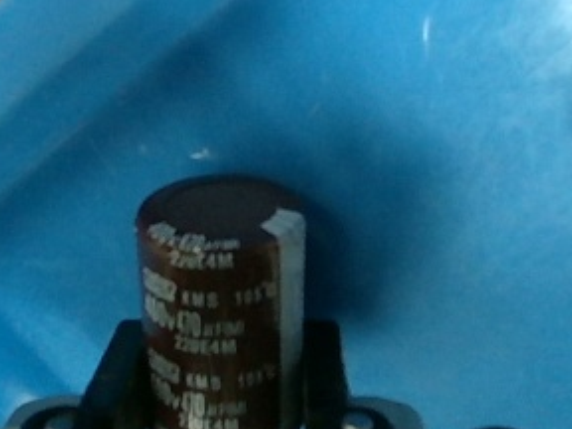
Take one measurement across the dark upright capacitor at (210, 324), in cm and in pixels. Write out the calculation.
Actual span ≈ 2.8 cm
Opposite edges: (143, 324), (302, 324)
Apparent span = 302 - 143 = 159 px
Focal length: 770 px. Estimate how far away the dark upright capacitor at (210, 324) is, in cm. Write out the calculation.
Distance = focal length · actual span / apparent span = 770 · 2.8 / 159 = 13.6 cm
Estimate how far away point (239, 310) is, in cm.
12.7
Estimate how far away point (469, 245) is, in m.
0.149
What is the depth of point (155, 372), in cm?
13.7
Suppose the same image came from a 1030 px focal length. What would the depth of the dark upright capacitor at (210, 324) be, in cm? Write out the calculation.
Distance = focal length · actual span / apparent span = 1030 · 2.8 / 159 = 18.1 cm
